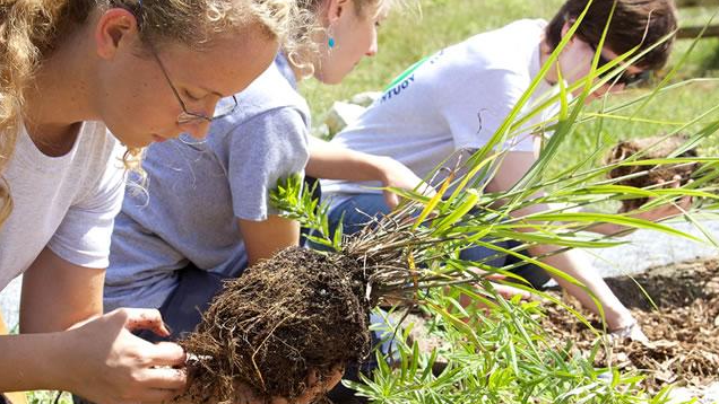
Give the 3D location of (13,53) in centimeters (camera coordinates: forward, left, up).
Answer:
(174, 53, 23)

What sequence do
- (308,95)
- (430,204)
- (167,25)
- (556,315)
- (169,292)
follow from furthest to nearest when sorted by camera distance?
(308,95)
(556,315)
(169,292)
(430,204)
(167,25)

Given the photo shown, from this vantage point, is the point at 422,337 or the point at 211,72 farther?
the point at 422,337

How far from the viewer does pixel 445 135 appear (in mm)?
3453

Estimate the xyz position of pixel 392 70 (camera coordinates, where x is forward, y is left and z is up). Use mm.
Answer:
(12019, -329, 1342)

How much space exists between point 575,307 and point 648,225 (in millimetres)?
1309

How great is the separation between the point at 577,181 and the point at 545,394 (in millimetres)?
423

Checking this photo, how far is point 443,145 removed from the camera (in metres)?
3.44

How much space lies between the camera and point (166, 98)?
5.88ft

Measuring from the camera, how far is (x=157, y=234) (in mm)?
2815

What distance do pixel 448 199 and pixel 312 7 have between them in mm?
701

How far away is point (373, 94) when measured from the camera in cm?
962

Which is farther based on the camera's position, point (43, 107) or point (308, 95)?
point (308, 95)

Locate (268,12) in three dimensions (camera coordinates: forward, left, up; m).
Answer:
(1.79, 0.14, 0.29)

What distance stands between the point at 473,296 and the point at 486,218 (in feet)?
0.50

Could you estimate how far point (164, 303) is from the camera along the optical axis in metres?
2.81

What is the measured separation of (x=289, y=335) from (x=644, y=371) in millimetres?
1314

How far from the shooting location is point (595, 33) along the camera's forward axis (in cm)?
329

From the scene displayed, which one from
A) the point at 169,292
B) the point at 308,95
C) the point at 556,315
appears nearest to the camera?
the point at 169,292

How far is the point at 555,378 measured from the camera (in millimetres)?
2214

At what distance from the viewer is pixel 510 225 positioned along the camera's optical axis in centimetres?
225

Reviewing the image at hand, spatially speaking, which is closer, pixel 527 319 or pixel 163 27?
pixel 163 27

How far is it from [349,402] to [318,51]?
0.92 metres
